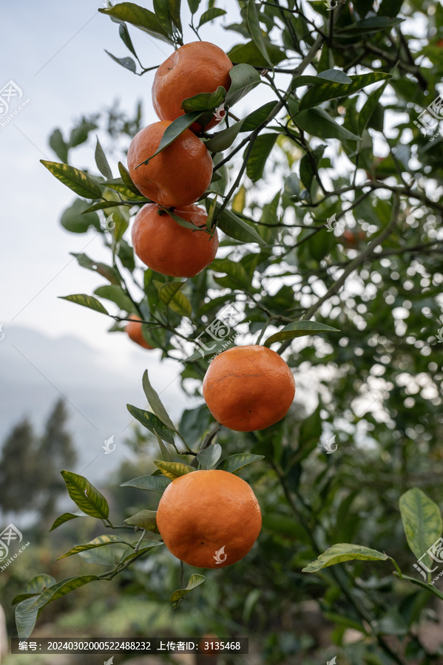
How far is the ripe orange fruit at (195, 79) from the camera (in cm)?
40.5
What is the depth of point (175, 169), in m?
0.385
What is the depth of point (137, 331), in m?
0.790
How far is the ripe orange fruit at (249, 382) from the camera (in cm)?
41.0
